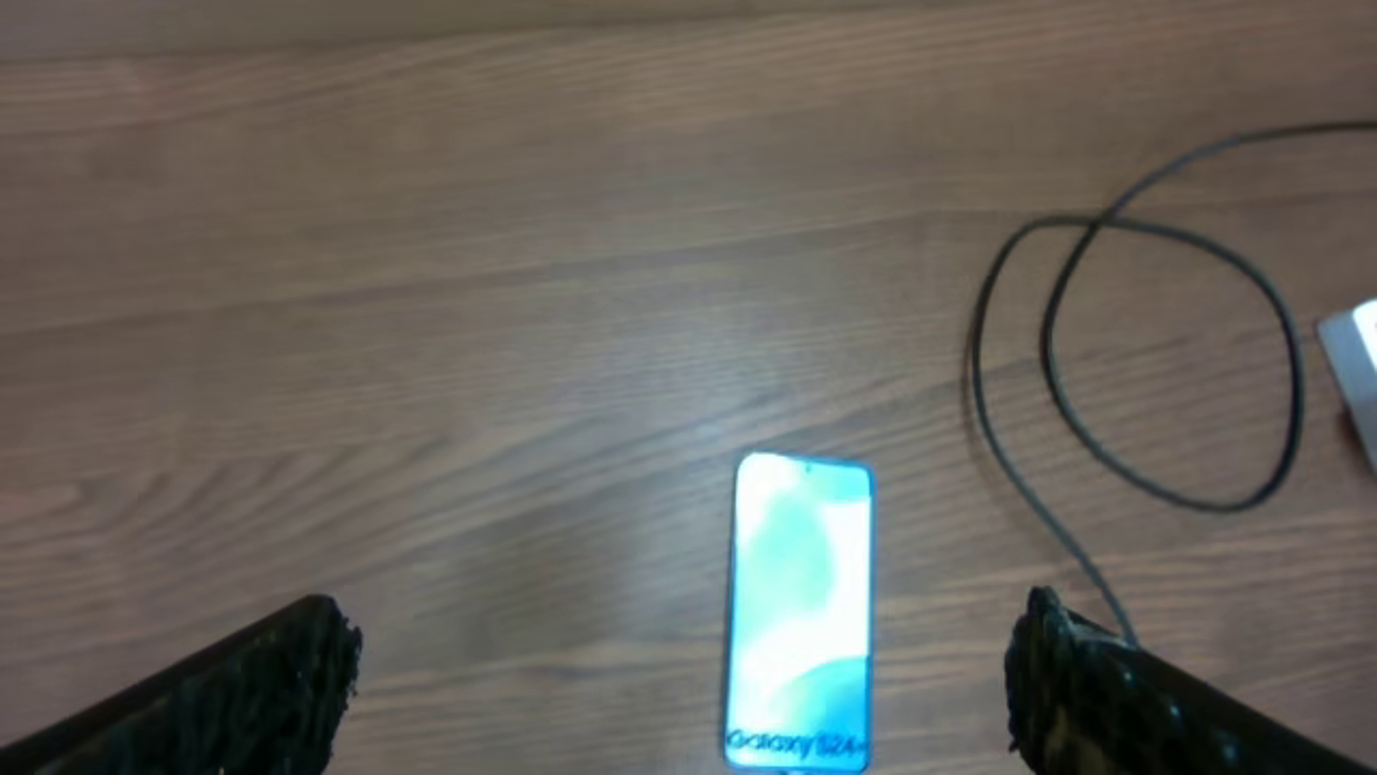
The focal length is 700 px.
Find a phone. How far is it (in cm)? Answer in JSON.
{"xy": [797, 720], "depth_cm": 35.4}
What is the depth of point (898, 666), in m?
0.374
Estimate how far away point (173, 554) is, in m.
0.354
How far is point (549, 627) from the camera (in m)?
0.362
